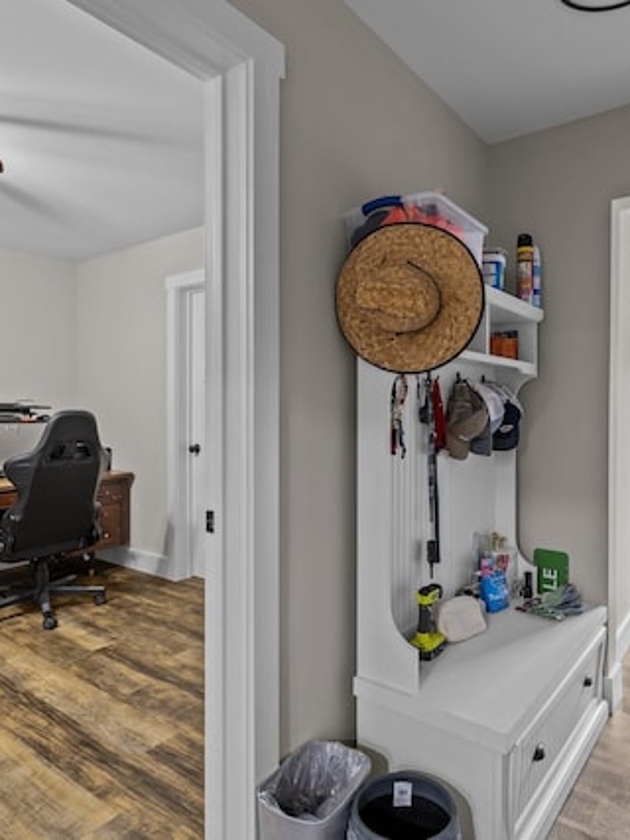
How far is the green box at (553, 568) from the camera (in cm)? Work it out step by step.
Edges: (541, 547), (541, 594)
True size ~ 18.7 cm
Apparent size = 594 - 547 = 47 px
Focal length ~ 590 px
Depth = focal length * true size / apparent size = 590 * 18.7 / 47 = 234.7 cm
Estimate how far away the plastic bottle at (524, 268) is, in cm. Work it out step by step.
Edges: (526, 233), (526, 301)
True size ~ 26.4 cm
Apparent size = 301 - 233 = 68 px
Depth = focal length * true size / apparent size = 590 * 26.4 / 68 = 229.1 cm
